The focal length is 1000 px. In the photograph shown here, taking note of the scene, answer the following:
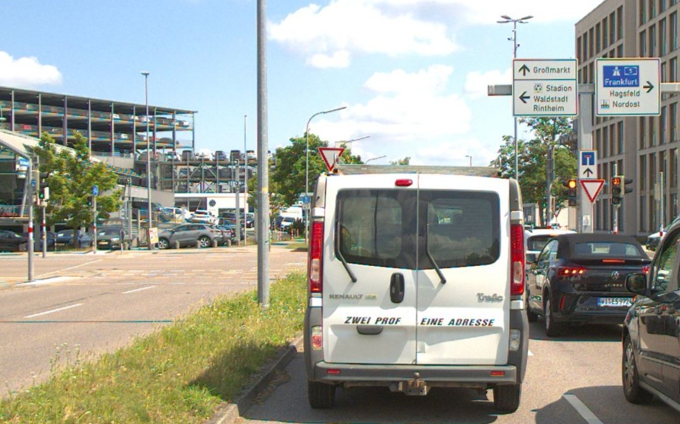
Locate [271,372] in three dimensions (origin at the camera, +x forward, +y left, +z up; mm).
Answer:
(10102, 683, -1548)

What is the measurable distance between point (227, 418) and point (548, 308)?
8.09m

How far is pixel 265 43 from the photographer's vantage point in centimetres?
1635

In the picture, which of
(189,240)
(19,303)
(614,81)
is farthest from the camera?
(189,240)

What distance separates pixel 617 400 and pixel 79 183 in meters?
56.0

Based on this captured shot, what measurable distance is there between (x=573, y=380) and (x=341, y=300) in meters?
3.46

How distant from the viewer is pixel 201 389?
809cm

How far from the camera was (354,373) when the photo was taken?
7896mm

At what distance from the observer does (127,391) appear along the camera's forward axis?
8.68m

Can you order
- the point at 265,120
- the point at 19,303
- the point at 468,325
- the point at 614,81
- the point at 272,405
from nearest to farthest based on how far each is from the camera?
the point at 468,325 → the point at 272,405 → the point at 265,120 → the point at 19,303 → the point at 614,81

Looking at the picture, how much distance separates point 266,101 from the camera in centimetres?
1632

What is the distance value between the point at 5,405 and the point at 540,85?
25.7m

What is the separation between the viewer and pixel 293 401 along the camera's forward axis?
349 inches

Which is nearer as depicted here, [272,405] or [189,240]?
[272,405]

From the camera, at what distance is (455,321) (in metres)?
7.92

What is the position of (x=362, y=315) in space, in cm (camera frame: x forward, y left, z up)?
(801, -18, -80)

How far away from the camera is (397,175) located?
8.12m

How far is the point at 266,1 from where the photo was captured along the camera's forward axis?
16386mm

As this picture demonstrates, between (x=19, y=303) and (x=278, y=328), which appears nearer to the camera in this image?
(x=278, y=328)

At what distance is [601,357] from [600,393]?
2838 millimetres

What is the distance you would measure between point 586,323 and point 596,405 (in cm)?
619

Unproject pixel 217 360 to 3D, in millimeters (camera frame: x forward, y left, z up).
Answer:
(9535, 1147, -1340)

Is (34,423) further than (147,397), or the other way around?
(147,397)
